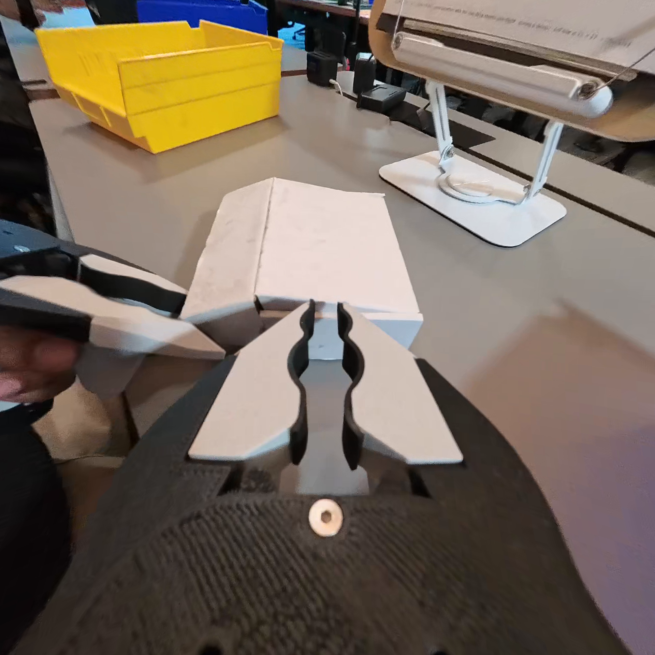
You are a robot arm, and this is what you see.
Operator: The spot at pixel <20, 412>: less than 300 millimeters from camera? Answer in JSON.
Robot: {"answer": true}
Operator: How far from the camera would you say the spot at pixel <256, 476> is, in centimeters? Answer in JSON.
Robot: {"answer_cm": 6}
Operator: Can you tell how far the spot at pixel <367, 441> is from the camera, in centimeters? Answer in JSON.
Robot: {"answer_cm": 7}
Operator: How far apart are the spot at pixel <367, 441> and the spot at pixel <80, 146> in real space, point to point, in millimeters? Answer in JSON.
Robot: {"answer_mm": 581}
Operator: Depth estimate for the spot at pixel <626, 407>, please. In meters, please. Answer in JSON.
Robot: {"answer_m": 0.20}
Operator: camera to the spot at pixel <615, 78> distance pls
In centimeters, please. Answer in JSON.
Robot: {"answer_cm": 20}
